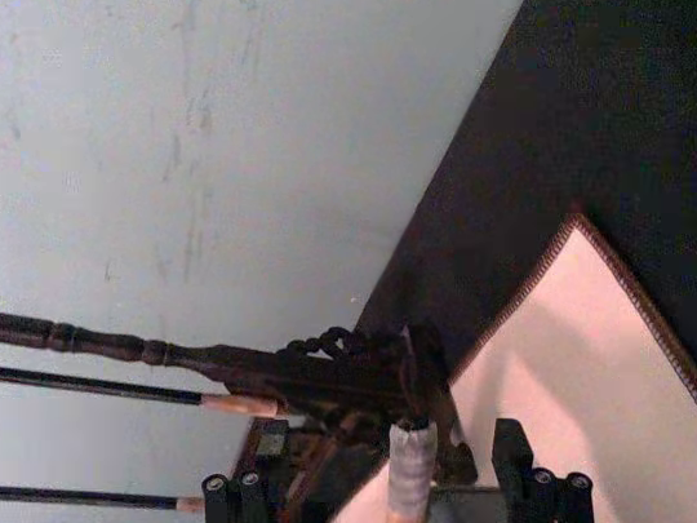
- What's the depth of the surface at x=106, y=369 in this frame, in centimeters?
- 50.2 centimeters
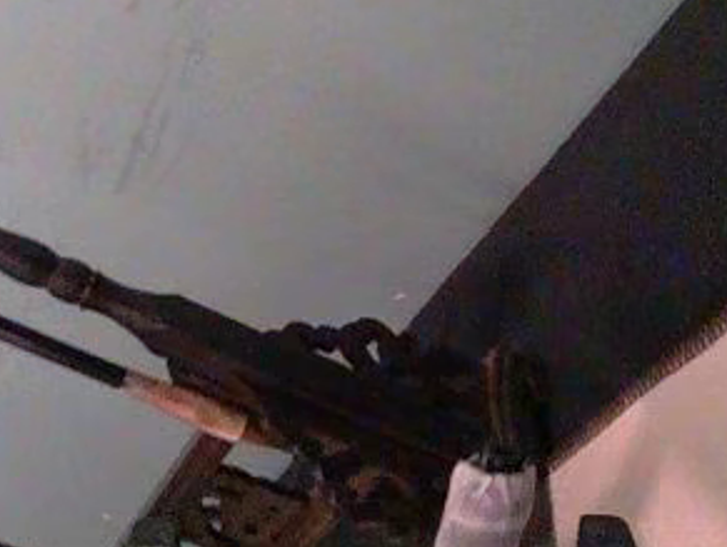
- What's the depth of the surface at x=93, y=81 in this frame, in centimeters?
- 41.8 centimeters
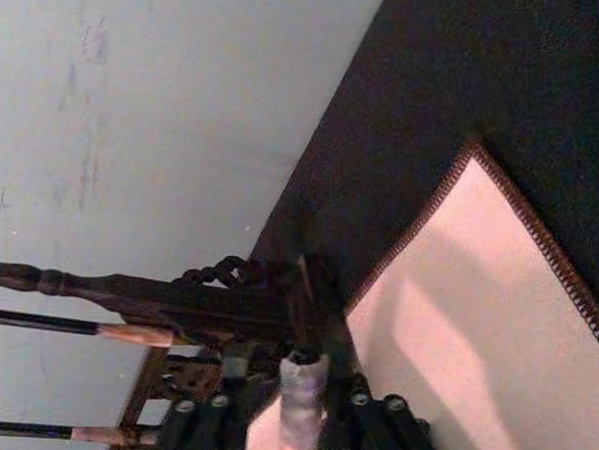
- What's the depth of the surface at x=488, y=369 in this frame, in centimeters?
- 19.9 centimeters
